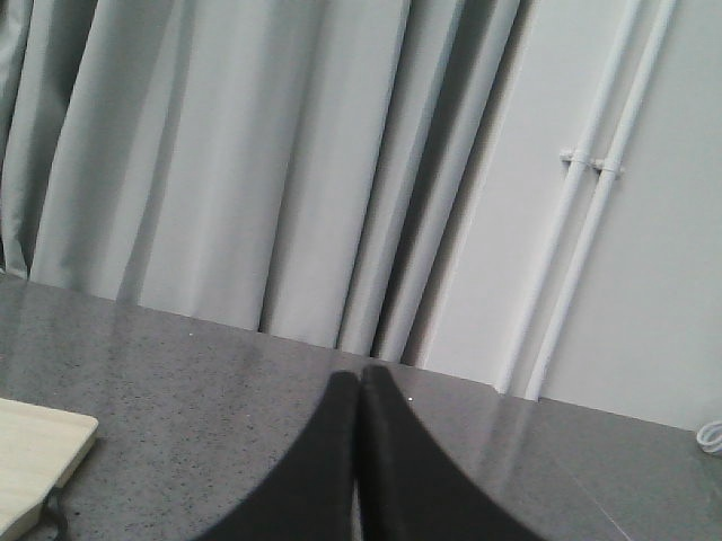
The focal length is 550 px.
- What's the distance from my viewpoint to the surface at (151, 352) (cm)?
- In camera coordinates, the surface at (151, 352) has a depth of 59.4cm.
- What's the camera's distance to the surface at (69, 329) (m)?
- Relative to the camera, the surface at (69, 329) sits at a depth of 0.594m.
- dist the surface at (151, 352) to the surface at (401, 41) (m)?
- A straight line from the surface at (151, 352) to the surface at (401, 41) would be 0.481m long.
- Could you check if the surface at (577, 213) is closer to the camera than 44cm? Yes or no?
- No
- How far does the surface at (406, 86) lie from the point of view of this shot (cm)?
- The depth of the surface at (406, 86) is 73.5cm.
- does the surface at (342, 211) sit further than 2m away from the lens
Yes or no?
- No
